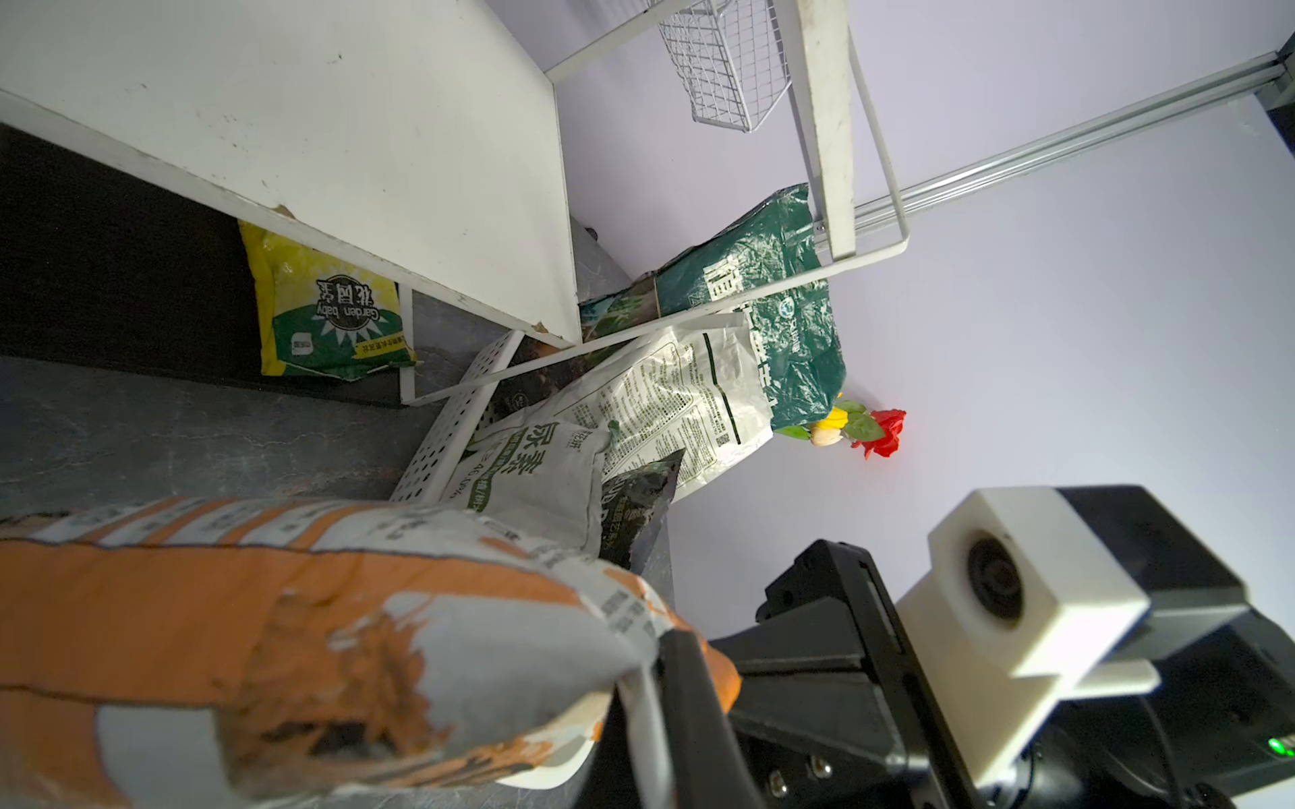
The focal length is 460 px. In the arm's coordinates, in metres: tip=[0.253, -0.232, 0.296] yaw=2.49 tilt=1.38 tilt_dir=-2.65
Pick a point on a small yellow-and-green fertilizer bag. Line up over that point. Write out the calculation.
Small yellow-and-green fertilizer bag: at (326, 307)
Spot straight below the gripper: (326, 686)
Gap right in the image ~ -0.003 m
Gap up in the image ~ 0.205 m
Image right, in the arm's axes = (cos(yaw), sin(yaw)) = (cos(2.49), sin(2.49)) = (-0.795, 0.606)
Image up, in the arm's axes = (-sin(yaw), cos(yaw)) = (-0.606, -0.795)
Move = gap right * image right + gap up * image up = -0.003 * (-0.795, 0.606) + 0.205 * (-0.606, -0.795) = (-0.122, -0.165) m
Target = tip + move = (0.253, -0.232) + (-0.122, -0.165) = (0.131, -0.397) m
Distance to move = sqrt((-0.122)**2 + (-0.165)**2) = 0.205 m
Already lined up (within 0.02 m)? 0.205 >= 0.02, so no
